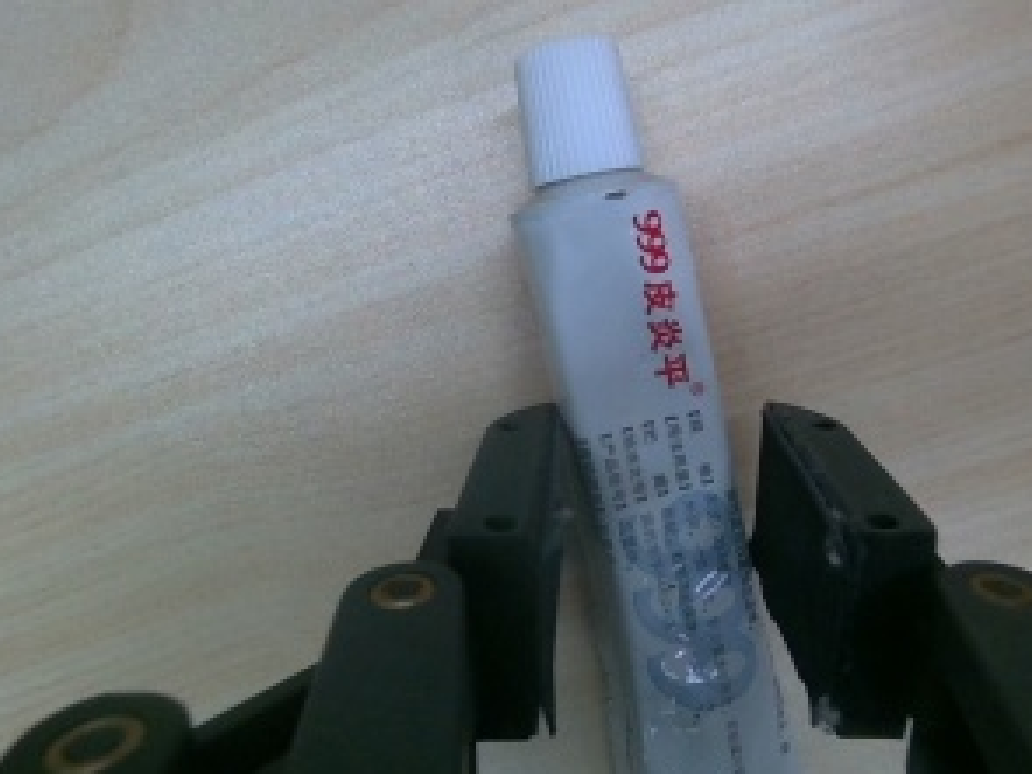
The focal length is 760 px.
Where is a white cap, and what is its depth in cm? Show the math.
Position in the image: (568, 78)
Edges: (522, 118), (629, 97)
Apparent size = sqrt((629 - 522)**2 + (118 - 97)**2) = 109 px
True size ~ 1.3 cm
Distance from the camera = focal length * true size / apparent size = 760 * 1.3 / 109 = 9.1 cm
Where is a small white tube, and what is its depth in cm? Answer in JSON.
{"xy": [704, 754], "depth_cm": 10.5}
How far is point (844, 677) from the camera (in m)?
0.073
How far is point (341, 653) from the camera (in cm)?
6.1
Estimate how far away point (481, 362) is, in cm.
11.1
